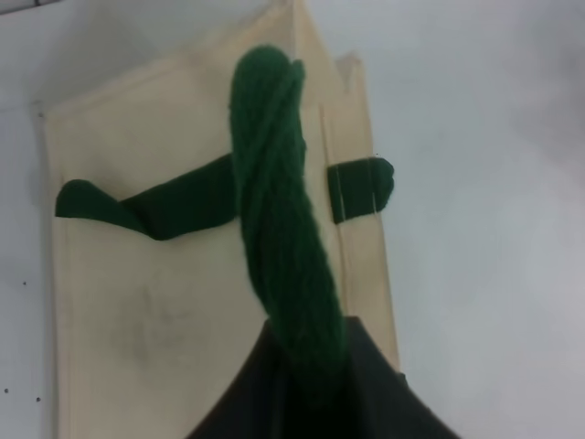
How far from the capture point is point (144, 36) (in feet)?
1.422

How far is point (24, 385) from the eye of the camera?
0.385 meters

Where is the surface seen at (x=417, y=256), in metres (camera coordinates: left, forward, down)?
(-0.082, 0.381, 0.023)

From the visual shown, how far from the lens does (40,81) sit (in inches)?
16.70

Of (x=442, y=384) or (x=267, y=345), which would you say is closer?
(x=267, y=345)

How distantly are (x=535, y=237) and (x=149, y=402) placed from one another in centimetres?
28.4

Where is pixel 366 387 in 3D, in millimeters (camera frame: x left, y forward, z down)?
(-11, 90, 27)

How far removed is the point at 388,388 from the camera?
9.1 cm

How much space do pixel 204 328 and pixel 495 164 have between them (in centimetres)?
23.3

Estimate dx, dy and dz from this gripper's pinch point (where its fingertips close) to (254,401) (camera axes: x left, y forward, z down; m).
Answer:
(0.010, -0.037, -0.002)

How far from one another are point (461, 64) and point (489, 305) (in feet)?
0.573

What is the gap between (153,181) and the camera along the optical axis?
376 millimetres

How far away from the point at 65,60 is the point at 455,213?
31.4cm

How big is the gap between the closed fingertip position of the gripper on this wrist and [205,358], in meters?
0.252

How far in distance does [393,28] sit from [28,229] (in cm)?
30.0

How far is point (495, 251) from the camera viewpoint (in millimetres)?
388

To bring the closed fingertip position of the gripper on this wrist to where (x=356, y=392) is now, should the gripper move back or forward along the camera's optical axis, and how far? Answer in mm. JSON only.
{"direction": "back", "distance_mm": 34}

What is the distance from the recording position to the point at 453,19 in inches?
16.29

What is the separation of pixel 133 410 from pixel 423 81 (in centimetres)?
30.1

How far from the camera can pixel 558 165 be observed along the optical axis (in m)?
0.401

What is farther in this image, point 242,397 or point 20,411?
point 20,411

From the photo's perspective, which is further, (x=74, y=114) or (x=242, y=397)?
(x=74, y=114)

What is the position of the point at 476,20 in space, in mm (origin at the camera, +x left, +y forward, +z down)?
(-133, 415, -150)

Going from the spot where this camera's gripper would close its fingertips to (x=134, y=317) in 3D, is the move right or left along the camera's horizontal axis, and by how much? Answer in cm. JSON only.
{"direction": "left", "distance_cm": 11.3}

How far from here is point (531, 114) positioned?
0.406 meters
